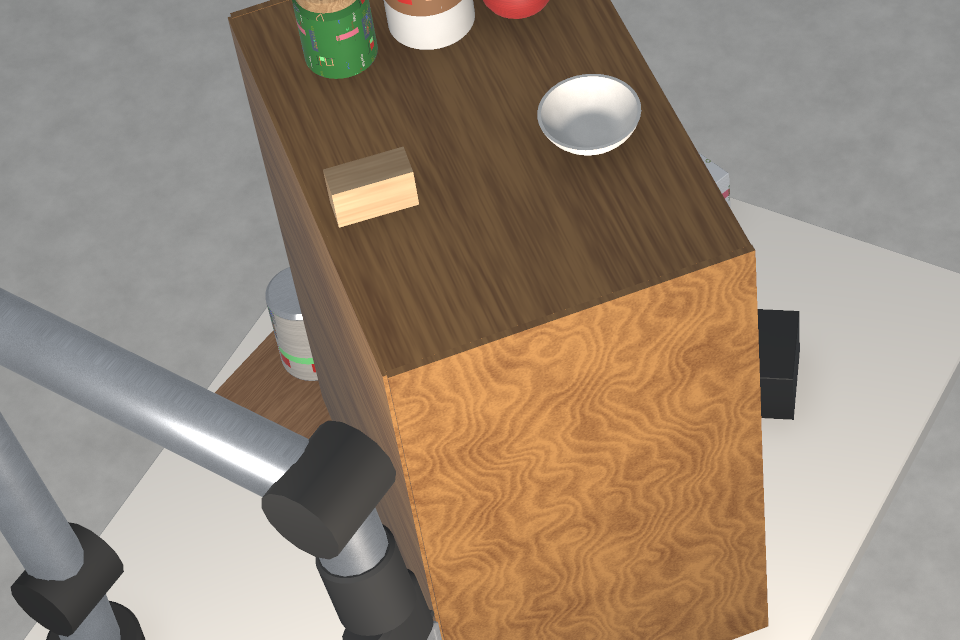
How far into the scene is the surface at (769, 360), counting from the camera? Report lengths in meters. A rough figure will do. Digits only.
2.6
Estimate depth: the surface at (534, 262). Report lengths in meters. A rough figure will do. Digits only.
2.1
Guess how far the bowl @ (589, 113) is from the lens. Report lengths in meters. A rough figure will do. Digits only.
2.2
